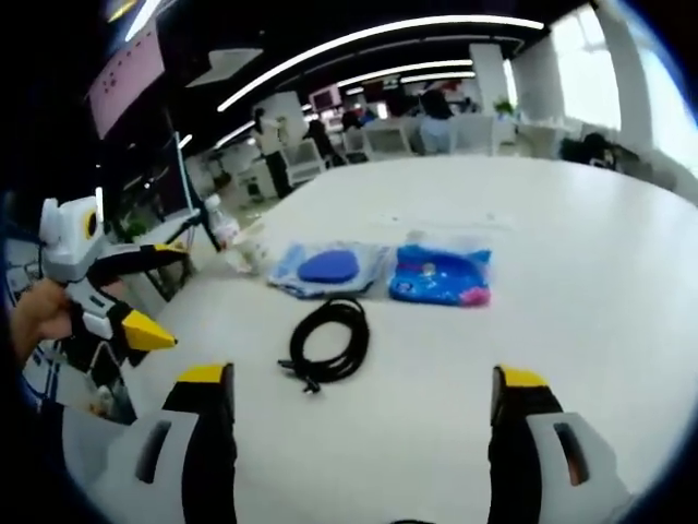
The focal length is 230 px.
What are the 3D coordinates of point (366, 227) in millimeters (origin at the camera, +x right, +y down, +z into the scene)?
(15, -81, 479)

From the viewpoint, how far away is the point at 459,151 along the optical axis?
164.7 cm

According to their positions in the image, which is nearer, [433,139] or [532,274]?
[532,274]

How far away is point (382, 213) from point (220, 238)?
35.6cm

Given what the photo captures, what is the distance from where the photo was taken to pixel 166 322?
0.391m

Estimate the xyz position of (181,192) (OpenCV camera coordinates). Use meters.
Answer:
(-0.500, -0.206, 0.482)

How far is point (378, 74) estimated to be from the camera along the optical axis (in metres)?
3.953

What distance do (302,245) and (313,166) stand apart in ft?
8.085

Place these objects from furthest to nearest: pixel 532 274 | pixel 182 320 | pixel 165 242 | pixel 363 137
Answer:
pixel 363 137 → pixel 165 242 → pixel 182 320 → pixel 532 274

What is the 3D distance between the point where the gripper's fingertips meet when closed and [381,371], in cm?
10.9

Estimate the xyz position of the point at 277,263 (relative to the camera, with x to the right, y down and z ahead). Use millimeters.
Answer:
(-169, -5, 454)

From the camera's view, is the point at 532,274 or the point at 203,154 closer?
the point at 532,274

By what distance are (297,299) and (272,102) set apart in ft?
18.807

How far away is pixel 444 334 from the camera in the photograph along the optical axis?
0.236 meters

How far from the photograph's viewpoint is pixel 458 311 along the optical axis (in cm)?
25.6

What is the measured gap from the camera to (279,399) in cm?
21.6

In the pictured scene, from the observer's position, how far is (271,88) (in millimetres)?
3903

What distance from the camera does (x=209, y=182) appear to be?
4.478 meters

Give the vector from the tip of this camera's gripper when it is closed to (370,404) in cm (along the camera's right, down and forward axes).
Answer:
(-0.1, 7.8, 6.7)

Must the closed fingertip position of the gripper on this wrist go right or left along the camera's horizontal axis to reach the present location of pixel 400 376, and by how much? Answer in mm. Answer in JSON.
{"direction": "right", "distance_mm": 30}

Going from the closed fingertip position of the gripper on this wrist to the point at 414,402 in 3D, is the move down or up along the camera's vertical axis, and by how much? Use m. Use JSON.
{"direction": "down", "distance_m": 0.071}

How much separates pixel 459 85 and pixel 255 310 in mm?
5800

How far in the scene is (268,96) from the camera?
13.125ft

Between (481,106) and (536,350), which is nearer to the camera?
(536,350)

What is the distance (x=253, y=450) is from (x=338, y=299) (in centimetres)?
22.7

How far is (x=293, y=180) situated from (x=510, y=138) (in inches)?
172.78

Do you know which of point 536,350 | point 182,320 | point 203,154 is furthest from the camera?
point 203,154
